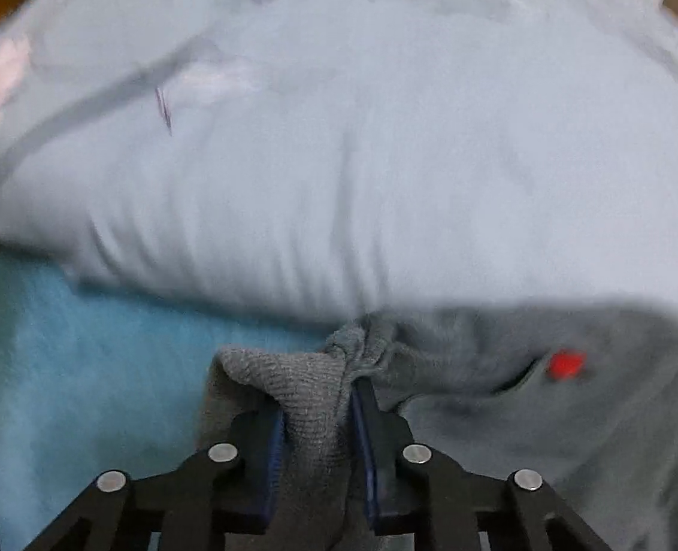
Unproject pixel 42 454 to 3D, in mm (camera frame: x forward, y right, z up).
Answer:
(143, -169, -104)

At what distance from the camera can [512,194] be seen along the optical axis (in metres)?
0.186

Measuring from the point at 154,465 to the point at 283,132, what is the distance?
0.610 ft

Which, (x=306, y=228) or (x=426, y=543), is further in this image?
(x=306, y=228)

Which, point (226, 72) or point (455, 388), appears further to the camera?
point (226, 72)

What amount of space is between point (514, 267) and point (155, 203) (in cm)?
18.0

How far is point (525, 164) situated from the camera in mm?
197

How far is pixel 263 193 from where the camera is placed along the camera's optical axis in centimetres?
16.9

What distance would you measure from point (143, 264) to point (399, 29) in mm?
256

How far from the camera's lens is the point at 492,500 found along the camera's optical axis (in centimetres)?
6.6

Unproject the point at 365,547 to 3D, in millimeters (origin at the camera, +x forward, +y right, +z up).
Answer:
(111, 12, -101)

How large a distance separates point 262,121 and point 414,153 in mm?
83

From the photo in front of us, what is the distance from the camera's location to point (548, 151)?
20.6 centimetres

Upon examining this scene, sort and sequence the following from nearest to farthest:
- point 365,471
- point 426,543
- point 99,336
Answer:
point 426,543
point 365,471
point 99,336

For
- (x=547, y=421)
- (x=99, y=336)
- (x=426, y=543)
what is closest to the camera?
(x=426, y=543)

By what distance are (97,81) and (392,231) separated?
20.1 cm

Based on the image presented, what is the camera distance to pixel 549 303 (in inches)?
6.68

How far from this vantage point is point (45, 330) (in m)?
0.173

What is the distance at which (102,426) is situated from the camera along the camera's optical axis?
0.157 meters

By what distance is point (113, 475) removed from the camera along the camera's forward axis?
62 millimetres

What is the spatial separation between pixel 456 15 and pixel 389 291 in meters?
0.287

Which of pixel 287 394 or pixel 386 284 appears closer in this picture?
pixel 287 394

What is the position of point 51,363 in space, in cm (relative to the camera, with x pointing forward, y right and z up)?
(16.6, -17.0, -5.1)
